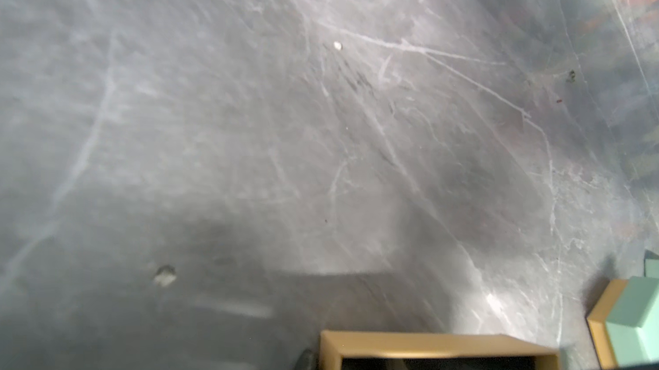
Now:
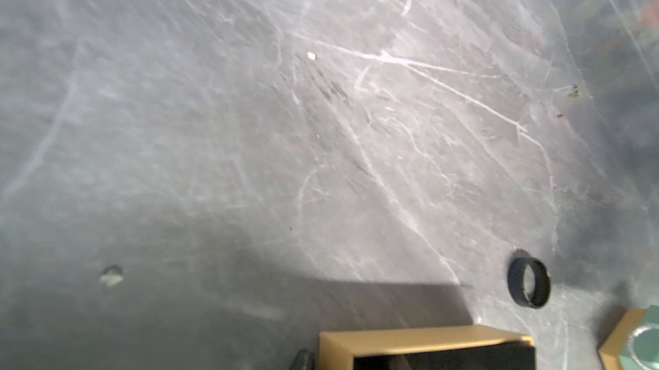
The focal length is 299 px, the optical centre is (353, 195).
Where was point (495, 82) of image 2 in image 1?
[503, 69]
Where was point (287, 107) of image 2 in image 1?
[317, 100]
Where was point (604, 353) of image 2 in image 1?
[591, 320]
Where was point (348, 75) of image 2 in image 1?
[371, 65]
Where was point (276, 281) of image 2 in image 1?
[316, 272]
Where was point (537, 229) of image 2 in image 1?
[539, 211]
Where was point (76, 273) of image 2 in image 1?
[130, 275]
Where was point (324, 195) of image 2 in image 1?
[354, 187]
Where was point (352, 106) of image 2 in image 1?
[377, 97]
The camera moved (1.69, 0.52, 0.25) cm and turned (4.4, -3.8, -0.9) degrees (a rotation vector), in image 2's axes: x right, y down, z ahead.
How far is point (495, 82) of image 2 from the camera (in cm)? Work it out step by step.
Match in image 1: (503, 69)
Lens distortion: small, but non-square pixels can throw off triangulation
Estimated depth ≈ 14.7 cm
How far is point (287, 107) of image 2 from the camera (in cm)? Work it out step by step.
Match in image 1: (317, 100)
Lens distortion: small
Corrected for the turn = (317, 100) rotated by (-4.4, 3.8, 0.9) degrees = (339, 125)
Shift in x = 339 - 287 = 52 px
Pixels from centre = 339 - 353 = -14 px
Depth = (focal length * move right - pixels from centre * move ahead) / shift = (299 * 1.69 - (-14) * 0.25) / 52 = (505.31 - (-3.5)) / 52 = 508.81 / 52 = 9.8 cm
